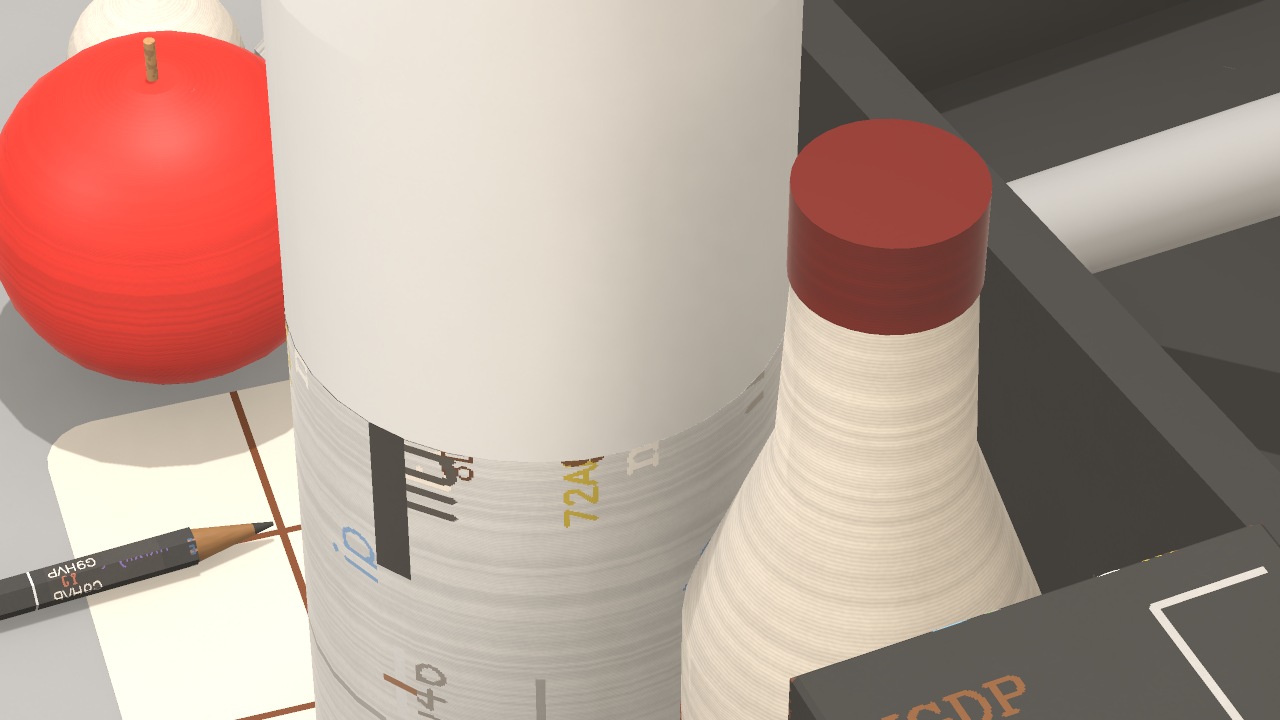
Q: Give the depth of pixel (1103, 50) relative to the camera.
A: ~97.5cm
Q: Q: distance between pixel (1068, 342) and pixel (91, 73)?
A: ~24.5cm
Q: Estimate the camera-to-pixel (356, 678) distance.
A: ~70.5cm
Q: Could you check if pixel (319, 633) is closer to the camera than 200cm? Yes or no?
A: yes
